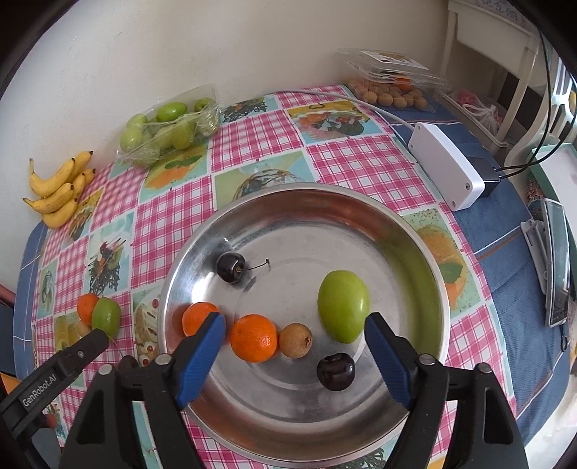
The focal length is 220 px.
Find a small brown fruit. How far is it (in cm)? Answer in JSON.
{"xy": [295, 339], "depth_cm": 15.0}
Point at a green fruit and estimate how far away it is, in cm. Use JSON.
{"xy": [343, 302], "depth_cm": 14.7}
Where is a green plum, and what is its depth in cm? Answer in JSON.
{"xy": [169, 111], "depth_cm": 25.7}
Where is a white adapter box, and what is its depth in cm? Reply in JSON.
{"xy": [455, 178], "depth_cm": 18.3}
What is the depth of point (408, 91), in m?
0.292
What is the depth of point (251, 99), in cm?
33.5
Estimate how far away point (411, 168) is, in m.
0.232
